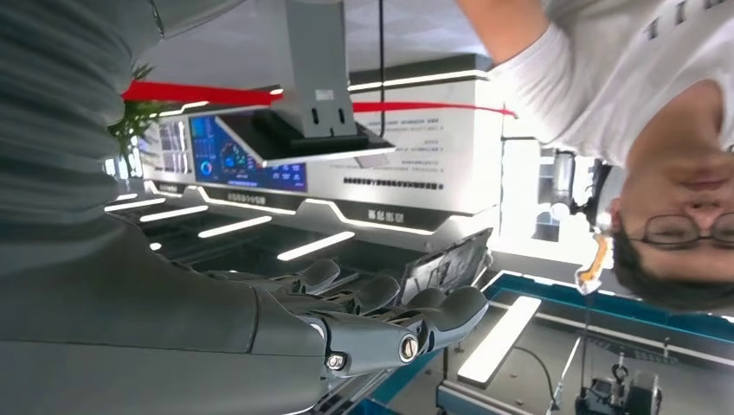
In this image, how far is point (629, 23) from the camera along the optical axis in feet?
1.592
